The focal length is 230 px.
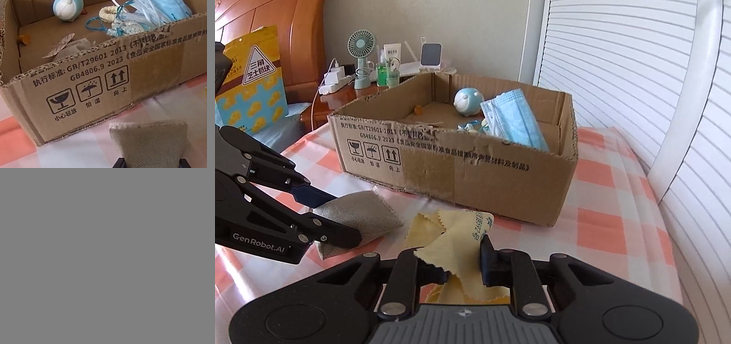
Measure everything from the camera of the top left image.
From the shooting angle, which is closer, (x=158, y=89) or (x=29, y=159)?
(x=29, y=159)

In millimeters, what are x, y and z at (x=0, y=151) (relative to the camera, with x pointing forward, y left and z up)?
(192, 101, -60)

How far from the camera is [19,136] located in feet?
0.666

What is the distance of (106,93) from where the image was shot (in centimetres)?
18.4

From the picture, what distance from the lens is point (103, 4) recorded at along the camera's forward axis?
1.231ft

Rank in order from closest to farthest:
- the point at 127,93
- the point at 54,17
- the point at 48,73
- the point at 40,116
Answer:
the point at 48,73 → the point at 40,116 → the point at 127,93 → the point at 54,17

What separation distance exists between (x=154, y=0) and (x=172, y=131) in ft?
0.547

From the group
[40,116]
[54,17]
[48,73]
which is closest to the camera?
[48,73]

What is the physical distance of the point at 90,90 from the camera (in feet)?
0.572

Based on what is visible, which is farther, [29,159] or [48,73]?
[29,159]

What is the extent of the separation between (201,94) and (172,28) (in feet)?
0.284

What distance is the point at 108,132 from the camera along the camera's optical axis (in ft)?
0.640

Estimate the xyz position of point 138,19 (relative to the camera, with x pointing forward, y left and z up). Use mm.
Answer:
(275, -42, 83)

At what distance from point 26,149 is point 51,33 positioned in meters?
0.182

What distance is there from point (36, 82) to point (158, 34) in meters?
0.097

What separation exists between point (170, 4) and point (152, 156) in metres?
0.188

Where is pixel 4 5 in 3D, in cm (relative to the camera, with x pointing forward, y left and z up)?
(28.0, 14.3, 11.0)

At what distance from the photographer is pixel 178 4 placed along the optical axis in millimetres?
251

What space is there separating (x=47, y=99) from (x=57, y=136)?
0.143 ft

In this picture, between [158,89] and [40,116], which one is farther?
[158,89]

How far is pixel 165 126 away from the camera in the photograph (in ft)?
0.489

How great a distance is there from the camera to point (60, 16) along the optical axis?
0.319 m

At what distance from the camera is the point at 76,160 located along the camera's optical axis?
0.179 metres
